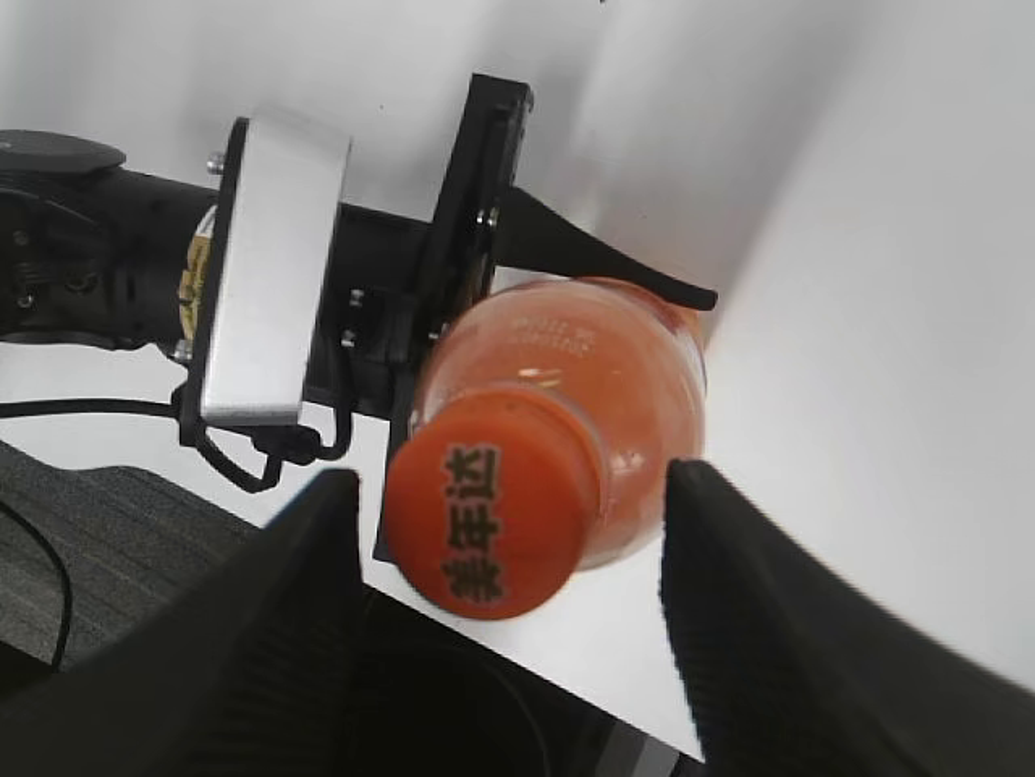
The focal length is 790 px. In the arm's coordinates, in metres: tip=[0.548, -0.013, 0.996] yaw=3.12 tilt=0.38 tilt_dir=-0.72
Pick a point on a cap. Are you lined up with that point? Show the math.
Cap: at (494, 486)
Where the gripper would land: (513, 524)
Gap right in the picture ~ 0.001 m
Gap up in the picture ~ 0.012 m
Picture right, in the arm's axes = (cos(yaw), sin(yaw)) = (cos(3.12), sin(3.12)) = (-1.000, 0.022)
Picture up, in the arm's axes = (-sin(yaw), cos(yaw)) = (-0.022, -1.000)
Move = gap right * picture right + gap up * picture up = 0.001 * (-1.000, 0.022) + 0.012 * (-0.022, -1.000) = (-0.001, -0.012) m
Goal = tip + move = (0.548, -0.013) + (-0.001, -0.012) = (0.547, -0.025) m
Length of the move = sqrt((-0.001)**2 + (-0.012)**2) = 0.012 m
Lined up (within 0.02 m)? 0.012 < 0.02, so yes
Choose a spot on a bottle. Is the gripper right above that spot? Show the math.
Bottle: at (558, 400)
Where the gripper would land: (513, 524)
Gap right in the picture ~ 0.007 m
Gap up in the picture ~ 0.020 m
Picture right, in the arm's axes = (cos(yaw), sin(yaw)) = (cos(3.12), sin(3.12)) = (-1.000, 0.022)
Picture up, in the arm's axes = (-sin(yaw), cos(yaw)) = (-0.022, -1.000)
Move = gap right * picture right + gap up * picture up = 0.007 * (-1.000, 0.022) + 0.020 * (-0.022, -1.000) = (-0.007, -0.020) m
Goal = tip + move = (0.548, -0.013) + (-0.007, -0.020) = (0.541, -0.033) m
Length of the move = sqrt((-0.007)**2 + (-0.020)**2) = 0.021 m
Lined up (within 0.02 m)? 0.021 >= 0.02, so no
